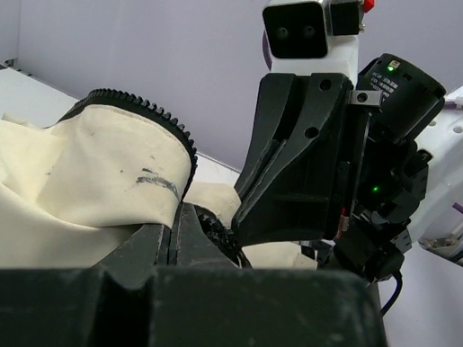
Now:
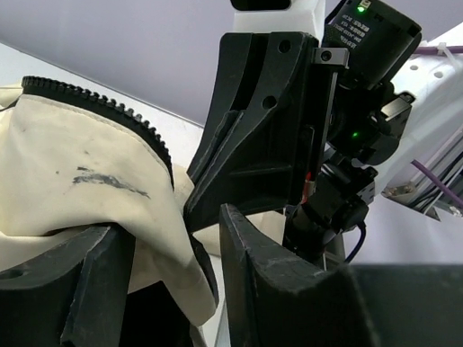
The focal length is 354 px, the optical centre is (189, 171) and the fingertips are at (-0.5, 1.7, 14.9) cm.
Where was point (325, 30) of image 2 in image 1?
[359, 79]
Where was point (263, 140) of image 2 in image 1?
[301, 172]
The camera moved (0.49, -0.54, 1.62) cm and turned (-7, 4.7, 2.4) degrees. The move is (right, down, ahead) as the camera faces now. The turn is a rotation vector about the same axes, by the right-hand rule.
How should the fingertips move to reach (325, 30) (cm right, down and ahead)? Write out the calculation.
In image 1: (359, 79)
Lens distortion: small
With the camera's turn undone = (359, 79) rotated by (7, -4.7, -2.4) degrees = (326, 29)
Parallax in x = 326 − 325 = 1 px, too small to triangulate
Depth by eye ≈ 26.4 cm
Right of the camera ≈ 10.3 cm
Down from the camera ≈ -10.7 cm
From the fingertips = (right, down, depth) − fingertips = (10.3, -10.7, 26.4) − (-0.5, 1.7, 14.9) = (10.8, -12.4, 11.5) cm
Between the fingers? no
